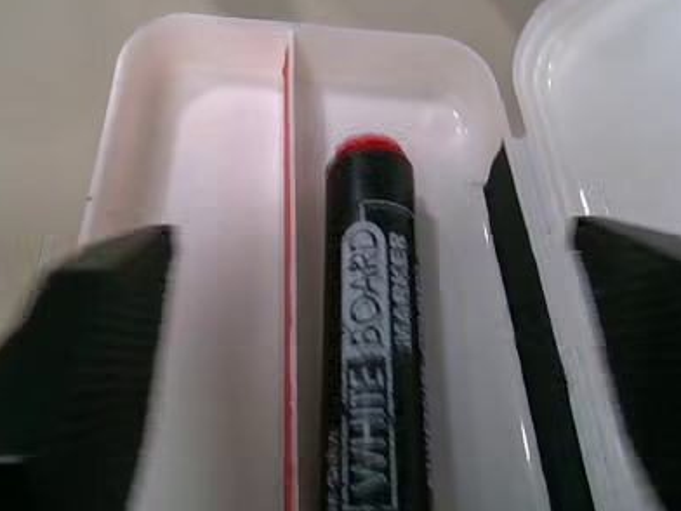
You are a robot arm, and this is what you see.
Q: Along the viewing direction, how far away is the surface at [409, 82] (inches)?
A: 7.4 inches from the camera.
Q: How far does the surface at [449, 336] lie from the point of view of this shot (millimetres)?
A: 155 millimetres, roughly.
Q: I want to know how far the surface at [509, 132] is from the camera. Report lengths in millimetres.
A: Estimated at 172 millimetres.
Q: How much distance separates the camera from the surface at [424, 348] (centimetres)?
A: That's 15.3 centimetres.
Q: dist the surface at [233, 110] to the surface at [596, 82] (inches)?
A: Estimated: 3.5 inches.
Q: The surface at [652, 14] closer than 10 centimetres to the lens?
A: nope
